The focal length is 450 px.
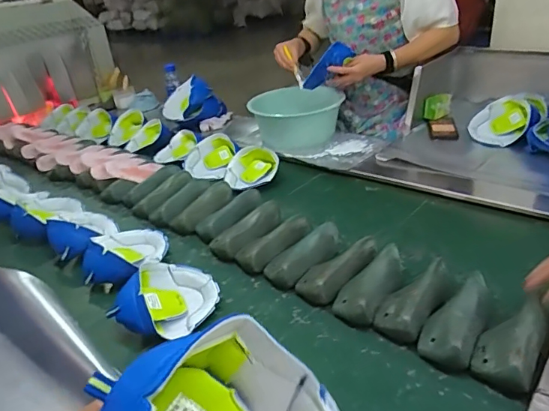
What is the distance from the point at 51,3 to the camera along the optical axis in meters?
2.053

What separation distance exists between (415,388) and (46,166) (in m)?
1.383

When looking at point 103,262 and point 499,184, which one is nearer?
point 103,262

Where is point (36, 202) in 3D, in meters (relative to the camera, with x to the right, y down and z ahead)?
(-0.658, -0.007, 1.235)

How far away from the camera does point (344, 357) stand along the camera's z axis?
0.705 m

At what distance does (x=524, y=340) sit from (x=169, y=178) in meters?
0.923

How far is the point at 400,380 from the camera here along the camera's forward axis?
2.150ft

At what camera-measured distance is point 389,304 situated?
75.7 centimetres

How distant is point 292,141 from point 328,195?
12.25 inches

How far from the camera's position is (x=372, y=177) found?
4.101 ft

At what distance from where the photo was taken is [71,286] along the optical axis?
0.925m

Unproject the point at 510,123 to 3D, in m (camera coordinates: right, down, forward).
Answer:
(0.673, -0.234, 1.276)

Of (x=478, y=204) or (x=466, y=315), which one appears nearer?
(x=466, y=315)

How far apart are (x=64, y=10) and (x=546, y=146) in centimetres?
206.8

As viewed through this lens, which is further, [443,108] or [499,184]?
[443,108]

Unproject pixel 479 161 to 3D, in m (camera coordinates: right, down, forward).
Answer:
(0.562, -0.120, 1.225)

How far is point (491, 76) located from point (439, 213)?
789 millimetres

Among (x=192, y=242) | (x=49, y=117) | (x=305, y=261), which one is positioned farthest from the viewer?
(x=49, y=117)

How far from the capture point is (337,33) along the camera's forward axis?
149.3 cm

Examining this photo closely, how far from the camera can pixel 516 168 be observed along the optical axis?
1.187 meters

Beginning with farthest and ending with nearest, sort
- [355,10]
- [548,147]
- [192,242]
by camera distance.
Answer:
[355,10], [548,147], [192,242]

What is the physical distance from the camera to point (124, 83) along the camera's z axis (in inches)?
83.70

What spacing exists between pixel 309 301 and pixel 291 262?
88 mm
